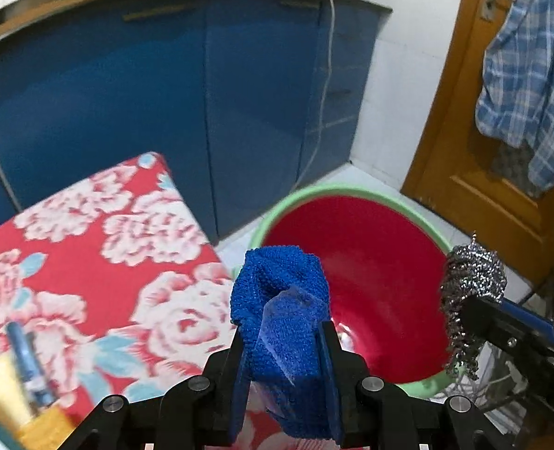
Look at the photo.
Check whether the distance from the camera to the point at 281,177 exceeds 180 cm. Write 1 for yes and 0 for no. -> 0
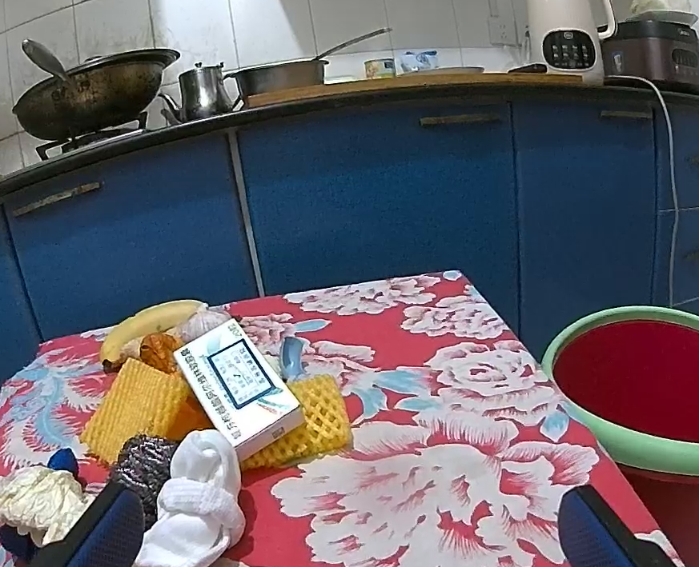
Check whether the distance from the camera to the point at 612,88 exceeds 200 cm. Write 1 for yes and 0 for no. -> 0
